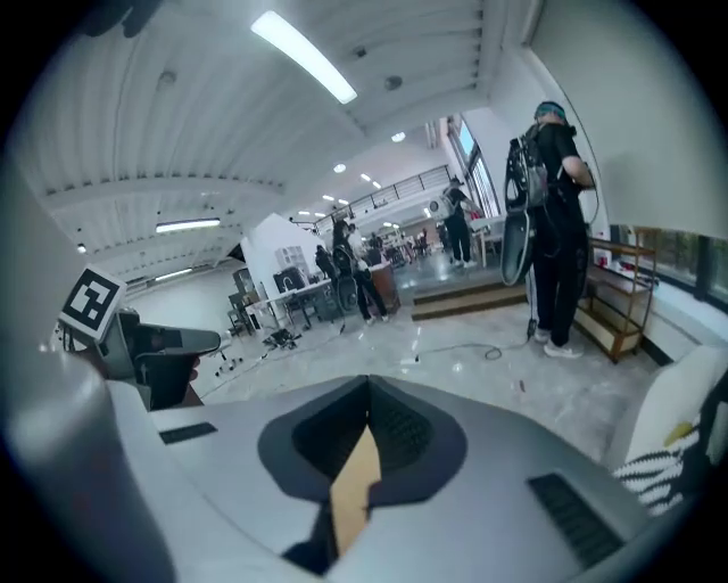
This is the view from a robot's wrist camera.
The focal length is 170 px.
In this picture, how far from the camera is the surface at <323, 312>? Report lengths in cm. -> Roughly 349.7 cm
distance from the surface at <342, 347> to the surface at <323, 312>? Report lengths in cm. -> Roughly 156.8 cm
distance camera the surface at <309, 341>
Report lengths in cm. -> Roughly 261.9 cm
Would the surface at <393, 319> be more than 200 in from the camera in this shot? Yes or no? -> No
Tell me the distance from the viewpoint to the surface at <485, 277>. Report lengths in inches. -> Roughly 83.5 in
